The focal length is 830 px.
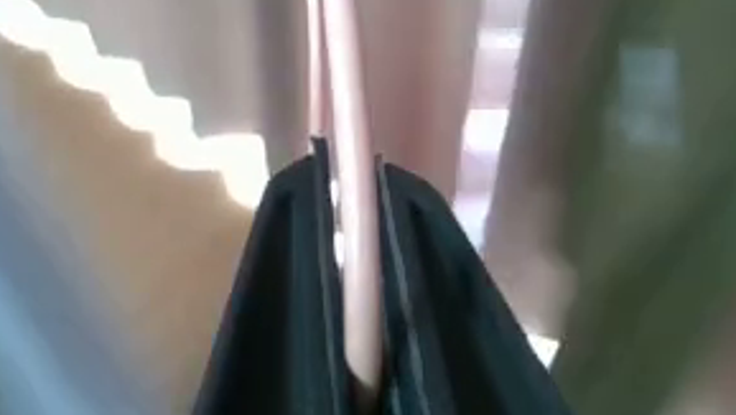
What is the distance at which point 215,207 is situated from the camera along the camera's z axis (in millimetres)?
1527

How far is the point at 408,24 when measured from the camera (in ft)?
3.13

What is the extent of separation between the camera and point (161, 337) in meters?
1.35

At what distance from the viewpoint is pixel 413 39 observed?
37.91 inches

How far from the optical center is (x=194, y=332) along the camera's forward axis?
4.447 ft

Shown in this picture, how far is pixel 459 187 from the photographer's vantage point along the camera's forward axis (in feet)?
3.49

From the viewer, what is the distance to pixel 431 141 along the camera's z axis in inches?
41.30

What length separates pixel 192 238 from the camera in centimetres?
148.6
